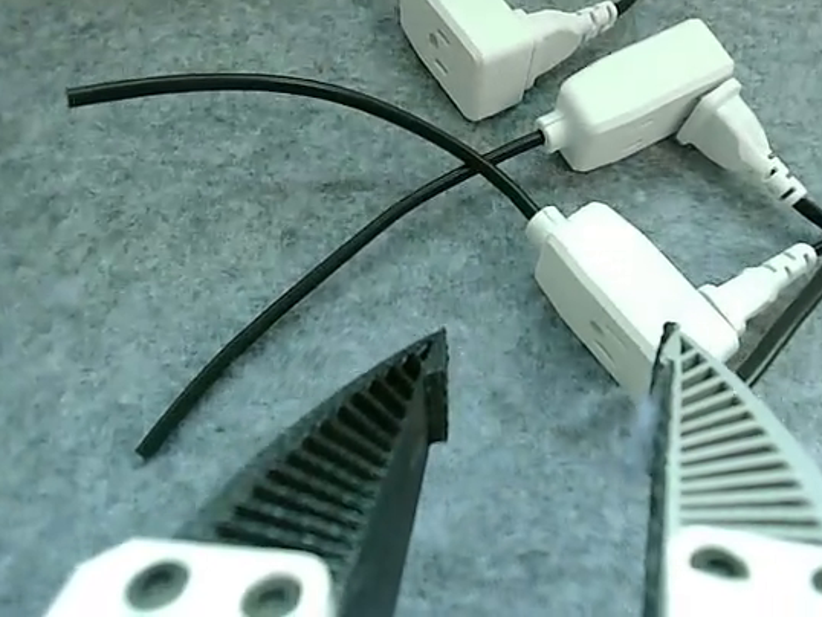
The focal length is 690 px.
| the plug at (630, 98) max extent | 0.055 m |
